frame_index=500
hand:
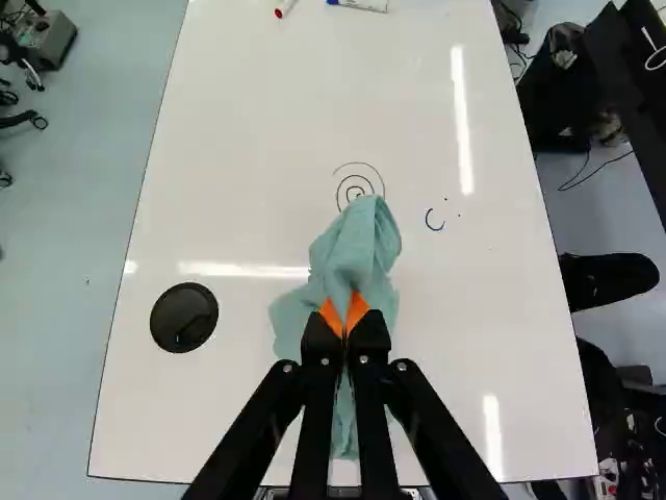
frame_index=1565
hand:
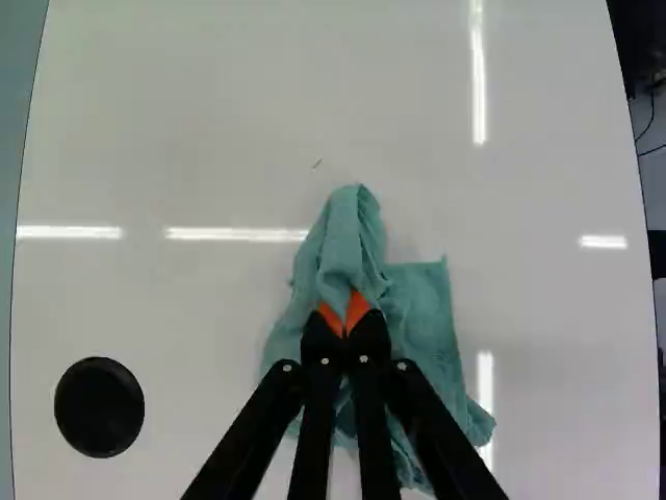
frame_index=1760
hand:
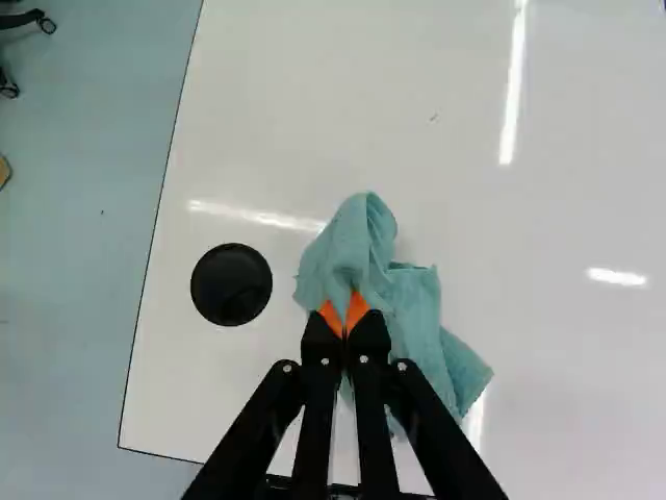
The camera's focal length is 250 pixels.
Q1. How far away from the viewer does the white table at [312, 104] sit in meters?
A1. 0.280

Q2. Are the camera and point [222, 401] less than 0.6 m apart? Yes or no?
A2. yes

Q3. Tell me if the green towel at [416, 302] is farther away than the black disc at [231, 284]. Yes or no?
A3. no

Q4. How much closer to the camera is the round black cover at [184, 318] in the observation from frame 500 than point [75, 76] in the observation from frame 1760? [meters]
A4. 0.814

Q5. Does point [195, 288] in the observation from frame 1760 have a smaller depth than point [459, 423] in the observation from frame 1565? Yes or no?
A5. no

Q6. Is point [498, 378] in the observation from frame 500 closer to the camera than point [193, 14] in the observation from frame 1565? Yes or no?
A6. no

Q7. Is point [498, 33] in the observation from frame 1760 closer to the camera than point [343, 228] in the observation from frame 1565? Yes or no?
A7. no

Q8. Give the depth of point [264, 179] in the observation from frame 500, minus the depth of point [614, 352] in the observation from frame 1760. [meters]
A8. 0.109

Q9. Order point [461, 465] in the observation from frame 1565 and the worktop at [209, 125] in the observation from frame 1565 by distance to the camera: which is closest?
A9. point [461, 465] in the observation from frame 1565

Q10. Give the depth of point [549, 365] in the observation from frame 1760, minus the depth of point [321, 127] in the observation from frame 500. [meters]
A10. -0.136

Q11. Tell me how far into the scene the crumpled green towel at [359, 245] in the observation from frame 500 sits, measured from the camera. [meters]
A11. 0.197

